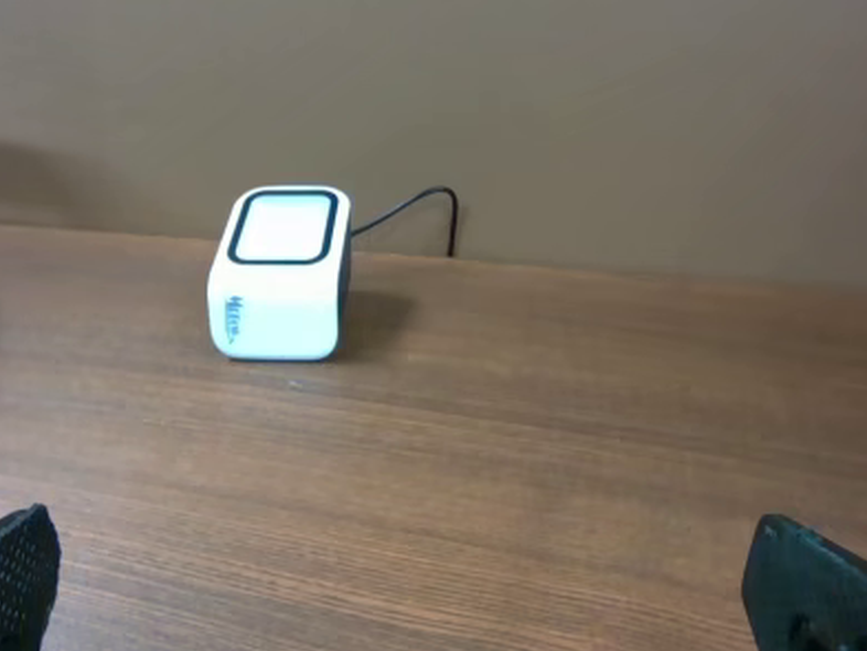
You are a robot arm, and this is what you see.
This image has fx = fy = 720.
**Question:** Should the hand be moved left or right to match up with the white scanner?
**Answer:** left

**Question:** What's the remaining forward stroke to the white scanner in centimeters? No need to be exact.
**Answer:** ~36 cm

